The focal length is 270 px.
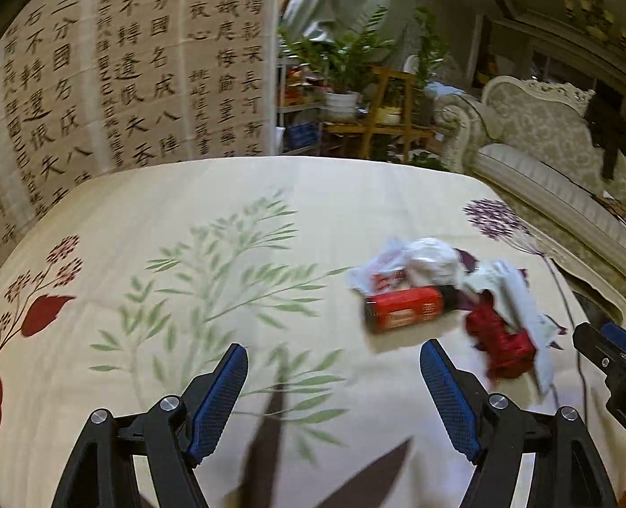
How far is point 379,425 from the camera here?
0.123m

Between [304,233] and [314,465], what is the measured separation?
192 mm

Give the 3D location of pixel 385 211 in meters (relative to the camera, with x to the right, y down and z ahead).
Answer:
(0.078, -0.047, 0.288)

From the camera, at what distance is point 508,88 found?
55.10 inches

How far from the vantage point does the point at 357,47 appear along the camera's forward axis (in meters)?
0.896

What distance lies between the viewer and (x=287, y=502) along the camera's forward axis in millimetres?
91

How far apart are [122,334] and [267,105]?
968 mm

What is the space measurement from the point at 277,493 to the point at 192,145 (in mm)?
947

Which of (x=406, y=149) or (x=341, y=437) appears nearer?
(x=341, y=437)

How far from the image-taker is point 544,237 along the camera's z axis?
1124 mm

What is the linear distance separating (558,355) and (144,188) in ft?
1.703

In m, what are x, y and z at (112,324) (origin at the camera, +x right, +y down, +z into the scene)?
(-0.156, 0.049, 0.164)

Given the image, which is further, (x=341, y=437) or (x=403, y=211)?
(x=403, y=211)

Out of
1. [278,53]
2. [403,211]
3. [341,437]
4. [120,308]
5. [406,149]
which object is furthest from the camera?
[406,149]

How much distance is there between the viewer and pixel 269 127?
0.965 metres

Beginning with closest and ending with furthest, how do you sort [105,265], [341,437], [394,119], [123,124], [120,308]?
1. [341,437]
2. [120,308]
3. [105,265]
4. [123,124]
5. [394,119]

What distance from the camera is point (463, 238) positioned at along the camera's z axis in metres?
0.257

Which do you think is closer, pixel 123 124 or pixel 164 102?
pixel 123 124

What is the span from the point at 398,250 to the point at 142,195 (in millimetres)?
332

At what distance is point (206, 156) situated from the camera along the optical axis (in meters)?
0.869

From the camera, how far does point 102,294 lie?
0.185 m

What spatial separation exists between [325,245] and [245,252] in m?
0.070

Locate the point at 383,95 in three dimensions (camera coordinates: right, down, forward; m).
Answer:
(0.308, -0.740, 1.084)
